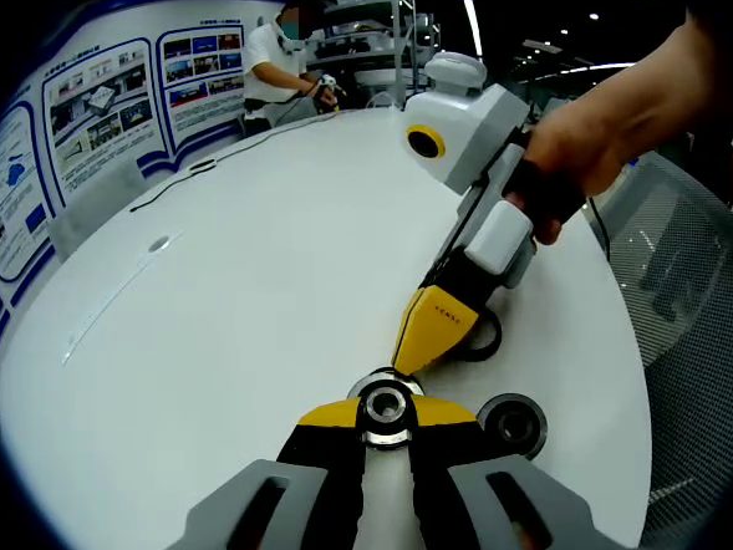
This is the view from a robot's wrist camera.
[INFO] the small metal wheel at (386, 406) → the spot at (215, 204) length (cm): 43.3
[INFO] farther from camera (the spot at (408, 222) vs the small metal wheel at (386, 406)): spot at (408, 222)
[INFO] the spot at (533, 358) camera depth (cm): 14.6
